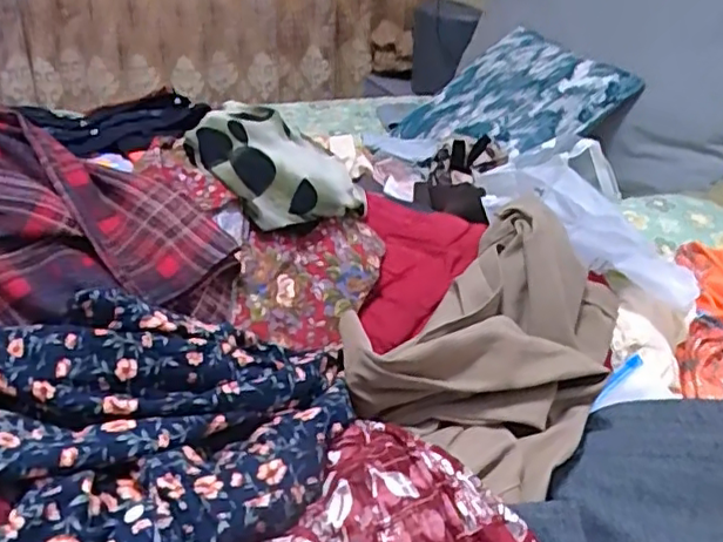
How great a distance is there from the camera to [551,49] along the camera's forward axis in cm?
144.9

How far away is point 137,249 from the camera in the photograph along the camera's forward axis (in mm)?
644

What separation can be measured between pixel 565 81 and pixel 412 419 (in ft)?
3.19

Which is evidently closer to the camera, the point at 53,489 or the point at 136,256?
the point at 53,489

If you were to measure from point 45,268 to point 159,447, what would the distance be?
0.23 metres

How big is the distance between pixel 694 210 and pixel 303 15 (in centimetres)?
141.6

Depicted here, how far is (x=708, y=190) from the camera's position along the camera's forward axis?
50.05 inches

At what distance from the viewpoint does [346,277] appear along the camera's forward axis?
2.427 ft

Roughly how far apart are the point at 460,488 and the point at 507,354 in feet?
0.41

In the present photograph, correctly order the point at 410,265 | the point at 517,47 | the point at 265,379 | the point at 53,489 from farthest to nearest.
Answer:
1. the point at 517,47
2. the point at 410,265
3. the point at 265,379
4. the point at 53,489

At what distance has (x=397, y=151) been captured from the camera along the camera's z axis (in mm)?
1292

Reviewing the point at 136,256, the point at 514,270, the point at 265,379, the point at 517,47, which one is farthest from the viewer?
the point at 517,47

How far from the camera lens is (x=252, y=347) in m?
0.62

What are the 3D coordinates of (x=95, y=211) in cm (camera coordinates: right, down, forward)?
(-26.1, -5.8, 68.8)

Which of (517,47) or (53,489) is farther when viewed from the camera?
(517,47)

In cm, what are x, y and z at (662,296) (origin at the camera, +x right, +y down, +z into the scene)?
(32.8, 2.8, 76.5)

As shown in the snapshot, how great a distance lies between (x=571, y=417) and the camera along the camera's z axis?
626mm

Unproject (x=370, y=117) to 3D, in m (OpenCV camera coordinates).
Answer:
(0.023, -0.398, 1.822)

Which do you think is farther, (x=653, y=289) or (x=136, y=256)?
(x=653, y=289)

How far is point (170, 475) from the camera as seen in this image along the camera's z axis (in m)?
0.46

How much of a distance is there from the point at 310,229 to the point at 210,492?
325mm

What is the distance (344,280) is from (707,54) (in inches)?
39.08

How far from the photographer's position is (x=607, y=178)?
1196mm
